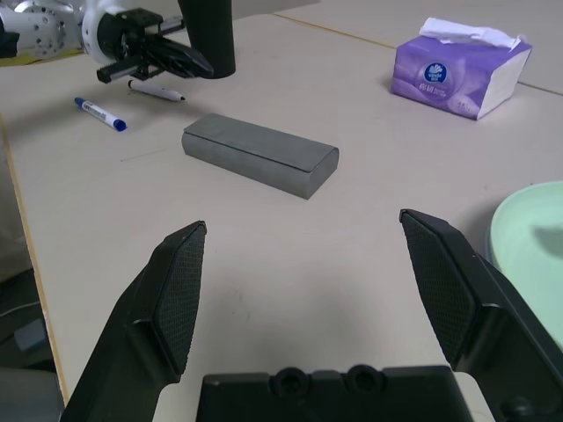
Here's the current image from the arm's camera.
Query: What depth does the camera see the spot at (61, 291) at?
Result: 25.0cm
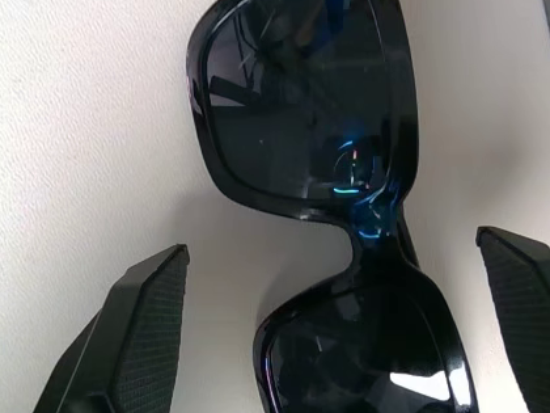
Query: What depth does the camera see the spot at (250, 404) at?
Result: 13.5cm
